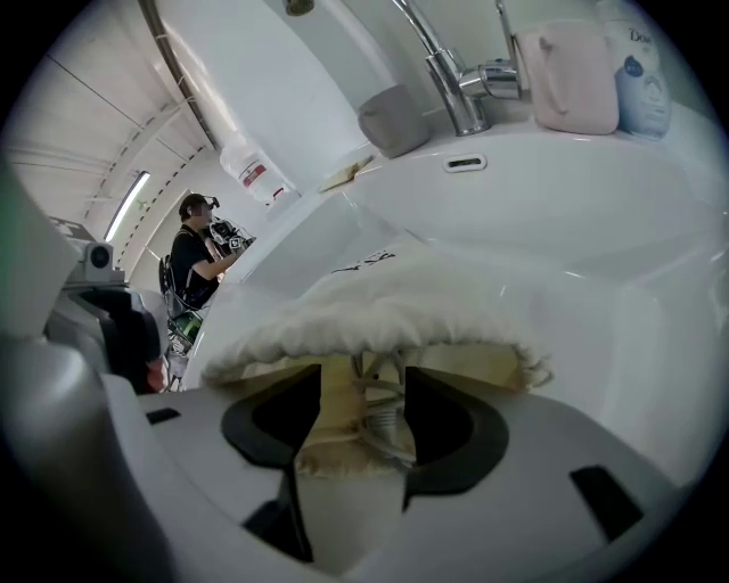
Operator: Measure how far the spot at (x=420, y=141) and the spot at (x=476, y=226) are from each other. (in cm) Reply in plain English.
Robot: I'd say 14.6 cm.
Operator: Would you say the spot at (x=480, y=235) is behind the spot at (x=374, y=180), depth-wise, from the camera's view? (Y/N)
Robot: N
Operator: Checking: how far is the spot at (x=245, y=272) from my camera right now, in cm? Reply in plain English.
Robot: 34.9 cm or so.
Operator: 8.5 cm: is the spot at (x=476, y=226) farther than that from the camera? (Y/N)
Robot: Y
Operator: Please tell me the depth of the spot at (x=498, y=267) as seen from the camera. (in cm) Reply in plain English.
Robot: The depth is 18.3 cm.
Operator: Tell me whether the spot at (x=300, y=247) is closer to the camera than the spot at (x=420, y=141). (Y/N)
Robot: N
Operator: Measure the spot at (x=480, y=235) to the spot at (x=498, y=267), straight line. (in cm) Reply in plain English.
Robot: Close to 4.8 cm.
